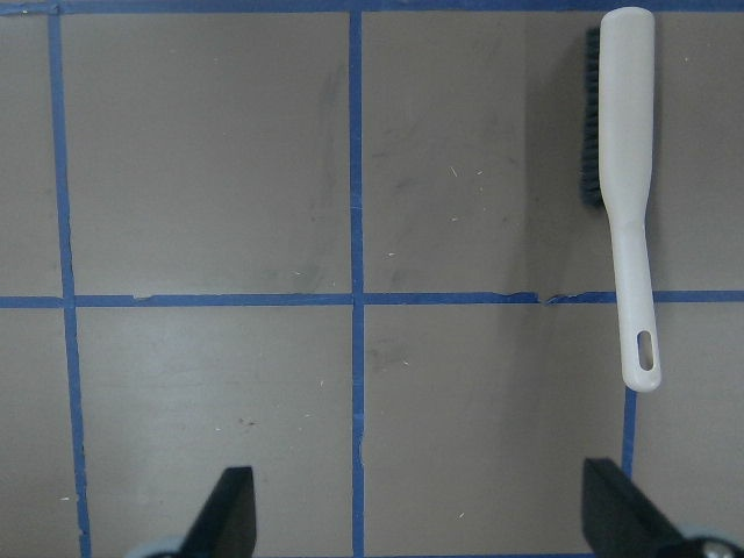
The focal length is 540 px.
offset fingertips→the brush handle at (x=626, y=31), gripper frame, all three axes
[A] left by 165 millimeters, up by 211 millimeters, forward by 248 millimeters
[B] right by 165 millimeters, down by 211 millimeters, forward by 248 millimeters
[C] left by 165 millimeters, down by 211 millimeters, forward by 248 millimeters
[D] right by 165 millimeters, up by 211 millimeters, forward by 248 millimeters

D

